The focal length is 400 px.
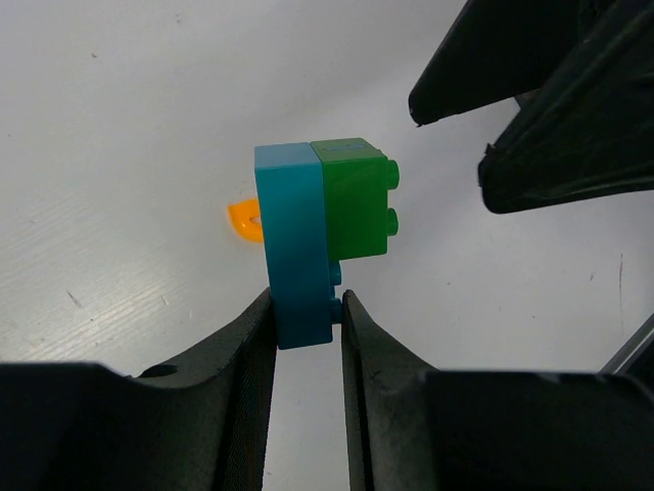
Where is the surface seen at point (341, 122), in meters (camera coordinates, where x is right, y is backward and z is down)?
(0.016, -0.402, -0.127)

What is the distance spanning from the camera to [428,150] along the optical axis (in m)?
0.427

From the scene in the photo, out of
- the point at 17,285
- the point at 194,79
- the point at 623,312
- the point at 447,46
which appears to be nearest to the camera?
the point at 447,46

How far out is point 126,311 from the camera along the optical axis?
330 mm

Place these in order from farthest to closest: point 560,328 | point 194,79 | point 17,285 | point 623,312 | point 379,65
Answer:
point 623,312 > point 560,328 > point 379,65 > point 194,79 > point 17,285

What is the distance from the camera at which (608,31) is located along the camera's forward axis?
7.4 centimetres

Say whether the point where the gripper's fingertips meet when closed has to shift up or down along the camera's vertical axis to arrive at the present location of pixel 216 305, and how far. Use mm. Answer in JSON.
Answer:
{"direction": "down", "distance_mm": 32}

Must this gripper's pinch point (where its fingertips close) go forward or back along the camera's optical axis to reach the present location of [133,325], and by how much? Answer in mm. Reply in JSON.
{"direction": "forward", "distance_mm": 181}

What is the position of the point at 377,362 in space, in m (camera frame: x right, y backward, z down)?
(0.010, -0.080, 0.023)

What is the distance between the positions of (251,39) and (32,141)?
0.214 meters

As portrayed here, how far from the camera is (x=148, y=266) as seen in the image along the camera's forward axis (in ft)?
1.112

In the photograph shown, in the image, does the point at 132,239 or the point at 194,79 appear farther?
the point at 194,79

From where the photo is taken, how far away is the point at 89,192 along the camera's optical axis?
332 mm

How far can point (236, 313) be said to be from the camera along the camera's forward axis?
355mm

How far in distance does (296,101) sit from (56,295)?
27.1 cm

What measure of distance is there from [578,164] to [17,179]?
385 millimetres

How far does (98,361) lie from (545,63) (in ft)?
1.169

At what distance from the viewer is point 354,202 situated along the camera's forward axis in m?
0.122

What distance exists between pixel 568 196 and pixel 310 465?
1.135 ft

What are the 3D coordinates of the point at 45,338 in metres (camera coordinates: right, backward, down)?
(-0.221, -0.313, 0.071)

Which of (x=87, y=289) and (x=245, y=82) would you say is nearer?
(x=87, y=289)

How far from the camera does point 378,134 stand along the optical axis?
412 mm

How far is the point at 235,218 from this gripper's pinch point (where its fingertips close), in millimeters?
225

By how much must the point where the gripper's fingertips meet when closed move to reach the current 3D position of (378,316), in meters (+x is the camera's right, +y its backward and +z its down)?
(0.058, -0.241, 0.049)

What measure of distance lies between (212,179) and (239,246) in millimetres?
65

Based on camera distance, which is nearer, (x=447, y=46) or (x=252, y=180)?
(x=447, y=46)

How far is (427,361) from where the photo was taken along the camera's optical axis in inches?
15.75
